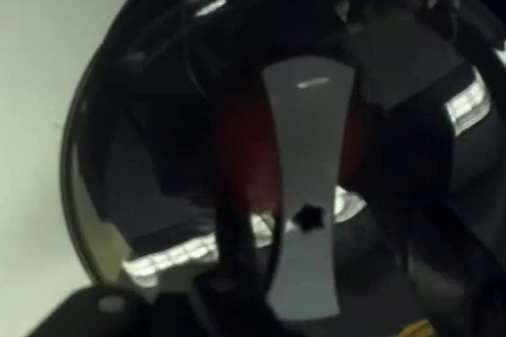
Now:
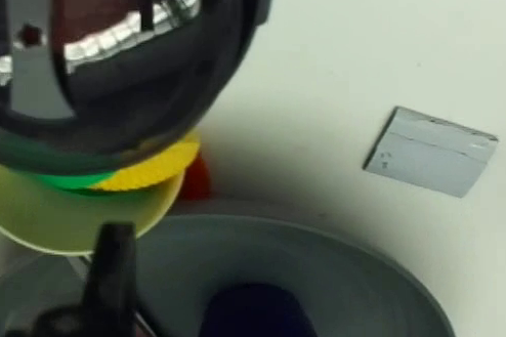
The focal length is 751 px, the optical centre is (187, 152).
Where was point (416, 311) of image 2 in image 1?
out of view
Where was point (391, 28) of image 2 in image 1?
out of view
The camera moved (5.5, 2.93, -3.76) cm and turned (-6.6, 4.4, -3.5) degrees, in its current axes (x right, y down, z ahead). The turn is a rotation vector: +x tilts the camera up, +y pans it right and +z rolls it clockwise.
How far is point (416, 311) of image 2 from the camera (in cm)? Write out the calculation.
Match in image 1: out of view, so can't triangulate
Depth ~ 35.5 cm
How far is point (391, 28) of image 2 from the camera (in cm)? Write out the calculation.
Match in image 1: out of view, so can't triangulate
Depth ~ 31.2 cm
